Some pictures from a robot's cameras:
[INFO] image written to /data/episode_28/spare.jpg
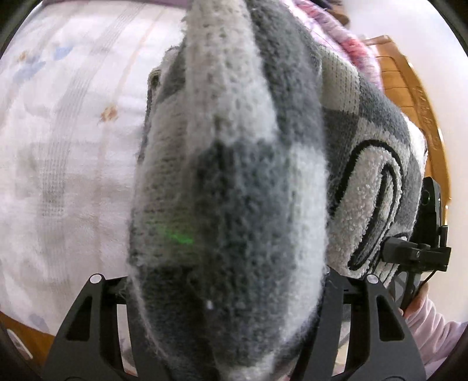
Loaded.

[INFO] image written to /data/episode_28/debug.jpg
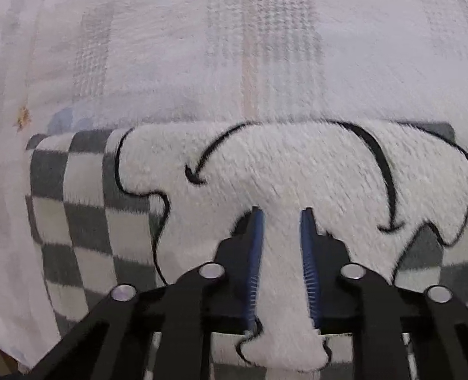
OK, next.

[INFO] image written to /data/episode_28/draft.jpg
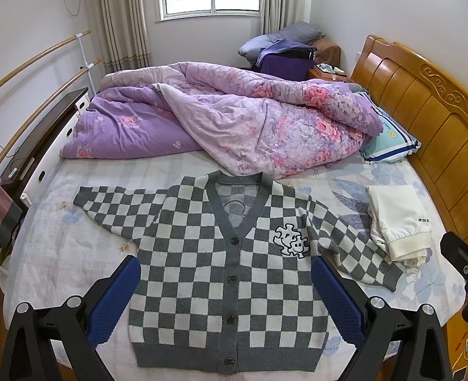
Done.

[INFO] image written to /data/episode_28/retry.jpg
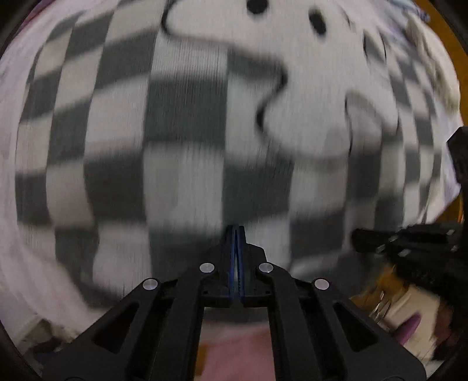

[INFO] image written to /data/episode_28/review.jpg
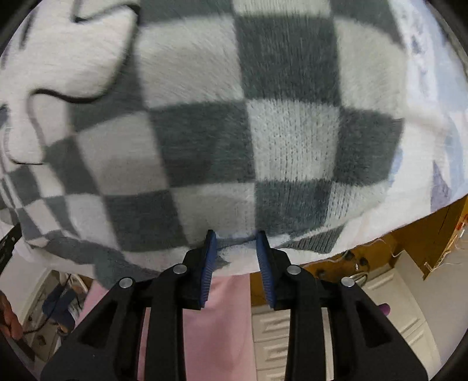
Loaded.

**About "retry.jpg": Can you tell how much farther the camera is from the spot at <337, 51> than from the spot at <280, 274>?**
0.031 meters

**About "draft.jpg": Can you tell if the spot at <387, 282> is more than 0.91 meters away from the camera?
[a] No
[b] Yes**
a

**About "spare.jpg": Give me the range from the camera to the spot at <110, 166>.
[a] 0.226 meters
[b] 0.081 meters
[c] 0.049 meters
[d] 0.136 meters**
a

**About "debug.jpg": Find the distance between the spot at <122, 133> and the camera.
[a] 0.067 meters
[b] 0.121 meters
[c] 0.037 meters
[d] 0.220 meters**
d

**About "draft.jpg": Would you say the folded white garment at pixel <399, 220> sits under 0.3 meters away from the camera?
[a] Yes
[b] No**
b

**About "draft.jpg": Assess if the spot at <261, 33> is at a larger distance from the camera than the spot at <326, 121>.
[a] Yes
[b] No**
a

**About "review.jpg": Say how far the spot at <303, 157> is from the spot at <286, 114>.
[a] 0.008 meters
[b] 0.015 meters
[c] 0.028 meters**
c

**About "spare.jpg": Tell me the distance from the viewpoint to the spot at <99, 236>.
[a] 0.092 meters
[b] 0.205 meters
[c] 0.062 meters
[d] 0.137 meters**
b

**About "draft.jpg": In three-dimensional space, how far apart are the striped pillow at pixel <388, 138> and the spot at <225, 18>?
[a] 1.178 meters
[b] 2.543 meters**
b

